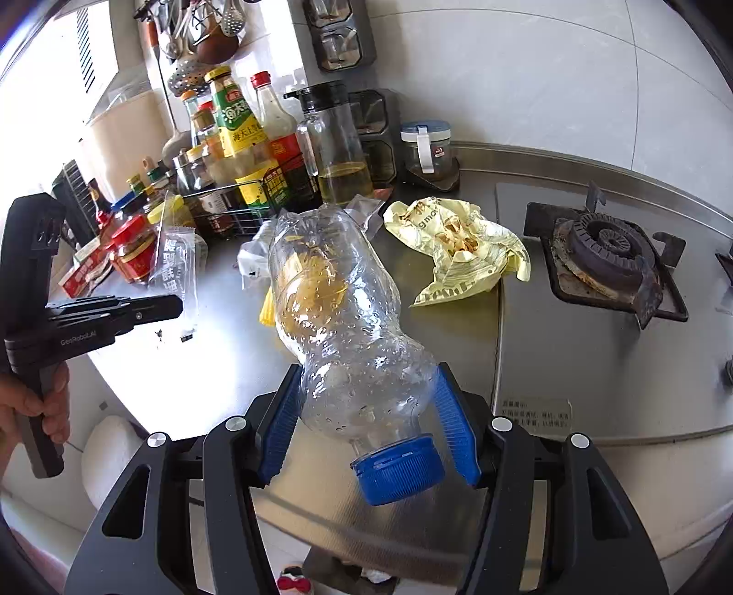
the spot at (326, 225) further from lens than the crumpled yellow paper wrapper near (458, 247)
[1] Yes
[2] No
2
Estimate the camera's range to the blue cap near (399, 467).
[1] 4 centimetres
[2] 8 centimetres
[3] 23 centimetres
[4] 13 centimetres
2
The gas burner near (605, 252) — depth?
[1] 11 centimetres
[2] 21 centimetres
2
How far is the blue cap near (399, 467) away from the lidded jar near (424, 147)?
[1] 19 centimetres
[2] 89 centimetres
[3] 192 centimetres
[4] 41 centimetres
4
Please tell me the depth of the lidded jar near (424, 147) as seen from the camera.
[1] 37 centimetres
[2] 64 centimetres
1
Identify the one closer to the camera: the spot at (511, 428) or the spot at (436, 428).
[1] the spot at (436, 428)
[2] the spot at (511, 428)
2
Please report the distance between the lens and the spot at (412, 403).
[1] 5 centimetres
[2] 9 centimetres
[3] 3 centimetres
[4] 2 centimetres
2
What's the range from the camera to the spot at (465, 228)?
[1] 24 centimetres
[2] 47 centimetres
1
